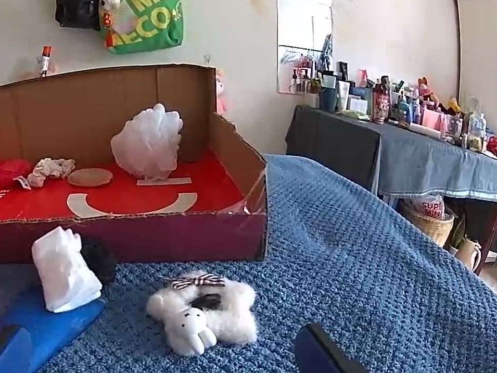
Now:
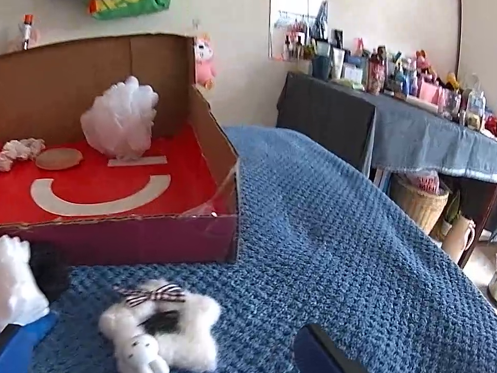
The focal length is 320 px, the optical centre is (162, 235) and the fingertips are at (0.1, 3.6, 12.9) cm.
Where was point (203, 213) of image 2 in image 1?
[238, 210]
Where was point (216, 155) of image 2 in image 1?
[242, 168]
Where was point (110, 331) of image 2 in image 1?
[159, 310]
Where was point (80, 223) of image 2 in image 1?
[130, 217]
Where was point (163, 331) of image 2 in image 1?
[208, 308]
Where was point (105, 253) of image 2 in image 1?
[147, 251]
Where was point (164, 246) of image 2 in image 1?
[201, 244]
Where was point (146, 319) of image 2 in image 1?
[191, 301]
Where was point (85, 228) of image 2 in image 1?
[134, 223]
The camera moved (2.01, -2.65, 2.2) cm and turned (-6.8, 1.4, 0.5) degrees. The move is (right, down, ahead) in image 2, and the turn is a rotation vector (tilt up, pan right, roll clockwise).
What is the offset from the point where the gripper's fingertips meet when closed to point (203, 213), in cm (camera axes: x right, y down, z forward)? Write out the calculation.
In image 1: (238, 210)
Lens distortion: small
Without the rotation = (238, 210) rotated by (6.8, -1.4, -0.5) degrees = (231, 171)
Parallax in y = 171 - 213 = -42 px
Pixels from centre = 171 - 235 = -64 px
Depth = (focal length × move down - pixels from centre × move ahead) / parallax = (320 × (-2.65) - (-64) × 2.2) / (-42) = (-848 - (-140.8)) / (-42) = -707.2 / (-42) = 16.8 cm
Right of the camera = (x - centre x) × depth / focal length = (203 - 162) × 16.8 / 320 = 2.2 cm
Down from the camera = (y - centre y) × depth / focal length = (213 - 235) × 16.8 / 320 = -1.2 cm
From the fingertips = (right, down, depth) - fingertips = (2.2, -1.2, 16.8) - (0.1, 3.6, 12.9) = (2.1, -4.8, 3.9) cm
If I closed now, would that point be between the fingertips? no
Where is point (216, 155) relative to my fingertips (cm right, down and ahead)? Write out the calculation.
In image 1: (242, 168)
Lens distortion: small
Without the rotation = (242, 168) rotated by (6.8, -1.4, -0.5) degrees = (235, 127)
Parallax in y = 127 - 155 = -28 px
Pixels from centre = 127 - 235 = -108 px
Depth = (focal length × move down - pixels from centre × move ahead) / parallax = (320 × (-2.65) - (-108) × 2.2) / (-28) = (-848 - (-237.6)) / (-28) = -610.4 / (-28) = 21.8 cm
Right of the camera ≈ 3.8 cm
Down from the camera ≈ -5.6 cm
From the fingertips = (right, down, depth) - fingertips = (3.8, -5.6, 21.8) - (0.1, 3.6, 12.9) = (3.7, -9.2, 8.9) cm
If I closed now, would that point be between the fingertips? no
